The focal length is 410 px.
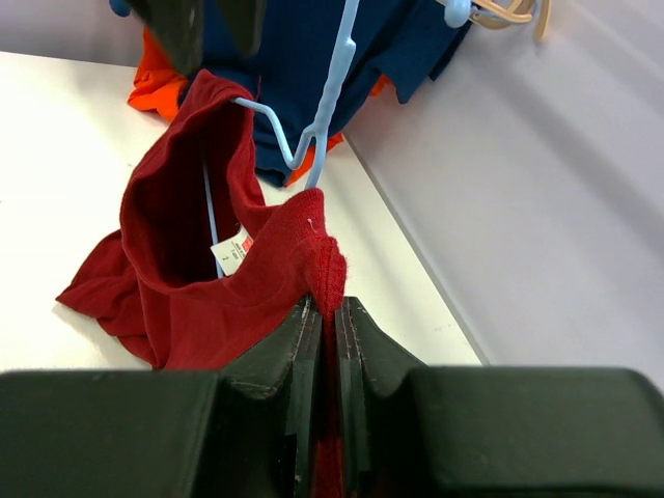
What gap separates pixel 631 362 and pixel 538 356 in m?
0.114

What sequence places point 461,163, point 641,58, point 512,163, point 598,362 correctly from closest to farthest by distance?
point 641,58 → point 598,362 → point 512,163 → point 461,163

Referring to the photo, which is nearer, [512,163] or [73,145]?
[73,145]

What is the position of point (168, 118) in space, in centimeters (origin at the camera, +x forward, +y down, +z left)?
(62.1, -19.6, 24.4)

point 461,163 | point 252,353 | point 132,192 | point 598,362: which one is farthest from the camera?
point 461,163

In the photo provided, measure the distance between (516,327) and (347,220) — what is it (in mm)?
308

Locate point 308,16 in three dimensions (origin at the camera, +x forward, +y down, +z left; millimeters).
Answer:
(590, -337, 29)

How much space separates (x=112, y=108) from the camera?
23.67 inches

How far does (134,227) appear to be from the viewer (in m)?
0.241

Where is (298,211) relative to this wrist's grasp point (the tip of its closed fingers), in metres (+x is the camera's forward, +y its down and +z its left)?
(-0.003, -0.034, 0.011)

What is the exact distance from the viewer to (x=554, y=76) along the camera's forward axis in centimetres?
52.8

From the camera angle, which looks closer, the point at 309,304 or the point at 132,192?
the point at 309,304

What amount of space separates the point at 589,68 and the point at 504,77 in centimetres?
11.3

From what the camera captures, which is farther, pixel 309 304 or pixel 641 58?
pixel 641 58

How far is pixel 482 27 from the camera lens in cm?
59.9

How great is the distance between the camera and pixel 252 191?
0.691 feet

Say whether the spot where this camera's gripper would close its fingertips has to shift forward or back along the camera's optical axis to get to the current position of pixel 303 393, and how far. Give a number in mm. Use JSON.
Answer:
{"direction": "back", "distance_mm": 71}

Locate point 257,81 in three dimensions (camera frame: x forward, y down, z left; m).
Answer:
(0.673, -0.274, 0.117)

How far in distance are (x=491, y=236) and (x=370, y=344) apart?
23.05 inches

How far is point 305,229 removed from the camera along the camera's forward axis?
142 mm

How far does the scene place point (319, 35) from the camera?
0.608 metres

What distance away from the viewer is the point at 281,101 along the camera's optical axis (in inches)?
26.98

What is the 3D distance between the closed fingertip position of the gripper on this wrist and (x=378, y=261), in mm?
512

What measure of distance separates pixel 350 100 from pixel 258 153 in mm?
176

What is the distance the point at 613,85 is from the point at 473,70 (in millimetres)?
199

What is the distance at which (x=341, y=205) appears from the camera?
2.291ft

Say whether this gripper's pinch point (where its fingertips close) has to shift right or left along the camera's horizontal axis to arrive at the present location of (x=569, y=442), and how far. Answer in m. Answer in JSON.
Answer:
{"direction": "right", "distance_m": 0.017}
